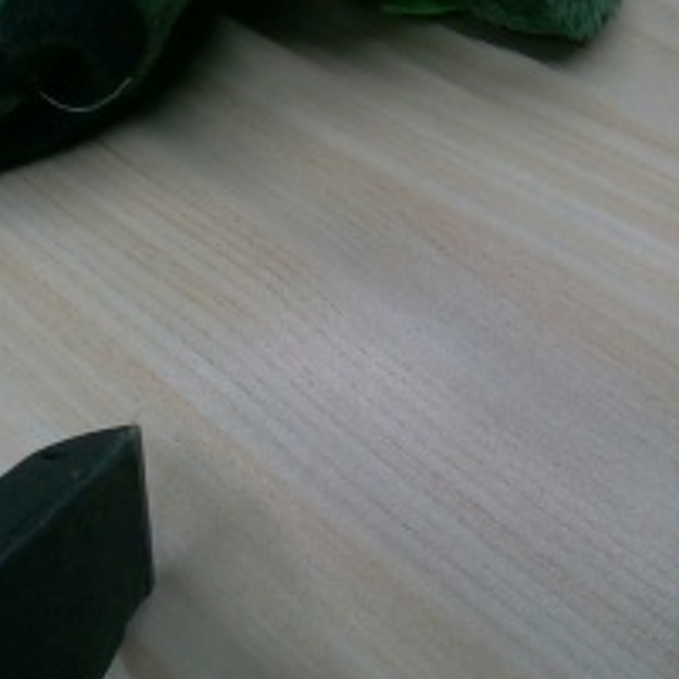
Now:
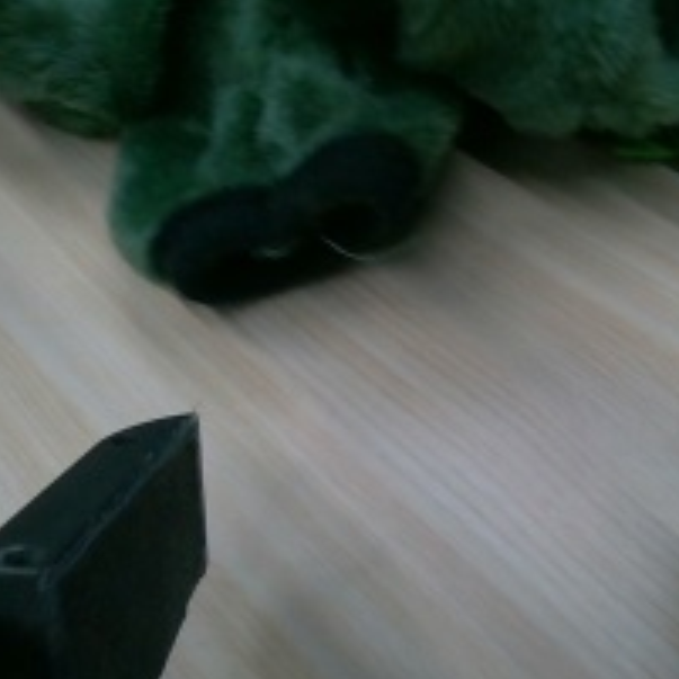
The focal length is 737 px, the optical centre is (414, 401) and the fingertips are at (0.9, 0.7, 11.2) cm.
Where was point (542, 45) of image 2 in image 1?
out of view
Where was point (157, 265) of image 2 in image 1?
out of view
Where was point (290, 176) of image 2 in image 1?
out of view
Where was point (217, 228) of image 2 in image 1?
out of view
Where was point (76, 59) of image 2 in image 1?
out of view
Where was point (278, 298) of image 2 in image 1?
[24, 171]
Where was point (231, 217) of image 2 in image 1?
out of view
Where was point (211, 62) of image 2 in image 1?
out of view
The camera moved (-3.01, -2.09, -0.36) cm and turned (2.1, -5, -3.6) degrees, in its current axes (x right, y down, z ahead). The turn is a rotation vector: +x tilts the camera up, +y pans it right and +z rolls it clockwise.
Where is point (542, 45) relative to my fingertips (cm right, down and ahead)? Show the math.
Same point in image 1: out of view, so can't triangulate
Depth ≈ 11.7 cm
Right of the camera = (x - centre x) · depth / focal length = (542 - 414) · 11.7 / 737 = 2.0 cm
Down from the camera = (y - centre y) · depth / focal length = (45 - 401) · 11.7 / 737 = -5.7 cm
Offset = (right, down, depth) - fingertips = (2.0, -5.7, 11.7) - (0.9, 0.7, 11.2) = (1.1, -6.4, 0.5) cm
If I closed now, would that point be between the fingertips? no
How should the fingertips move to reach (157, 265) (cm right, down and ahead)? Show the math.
Same point in image 1: out of view, so can't triangulate
Depth ≈ 12.5 cm
Right of the camera = (x - centre x) · depth / focal length = (157 - 414) · 12.5 / 737 = -4.4 cm
Down from the camera = (y - centre y) · depth / focal length = (265 - 401) · 12.5 / 737 = -2.3 cm
Offset = (right, down, depth) - fingertips = (-4.4, -2.3, 12.5) - (0.9, 0.7, 11.2) = (-5.3, -3.0, 1.3) cm
If I closed now, would that point be between the fingertips? no
